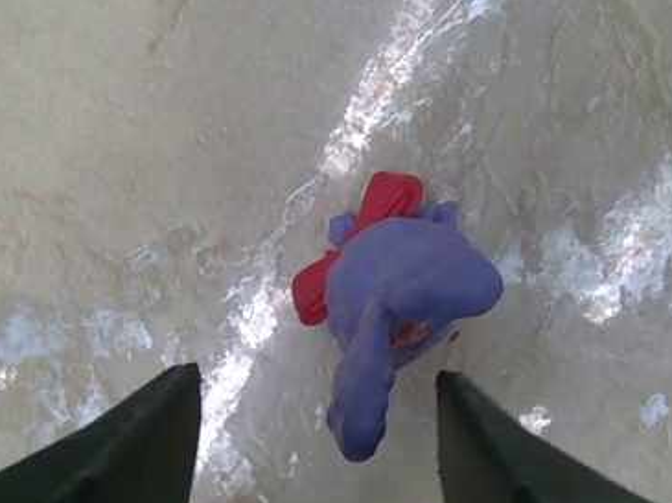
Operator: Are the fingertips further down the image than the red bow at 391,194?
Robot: Yes.
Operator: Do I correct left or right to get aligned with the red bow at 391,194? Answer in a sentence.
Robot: The red bow at 391,194 lies to the gripper's right.
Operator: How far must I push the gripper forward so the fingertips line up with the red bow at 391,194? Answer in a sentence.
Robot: Only counting the approach direction, the red bow at 391,194 is forward of the fingertip plane by 4.4 cm.
